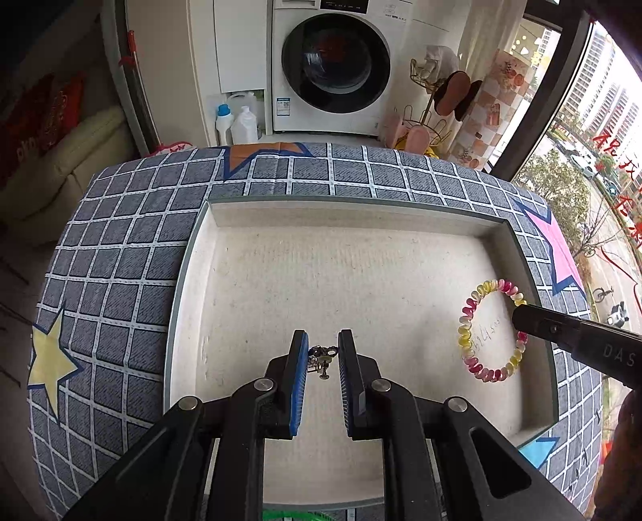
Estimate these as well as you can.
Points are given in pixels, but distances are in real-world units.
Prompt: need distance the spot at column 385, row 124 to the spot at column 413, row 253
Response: 121.6 cm

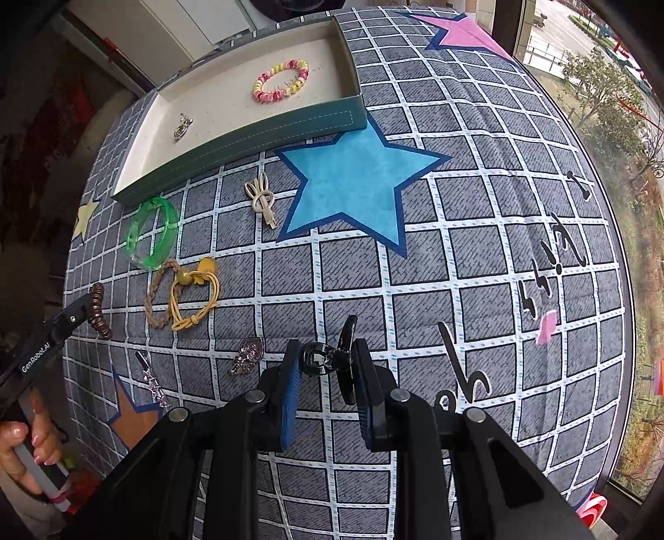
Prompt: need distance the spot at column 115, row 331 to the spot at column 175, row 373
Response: 11.6 cm

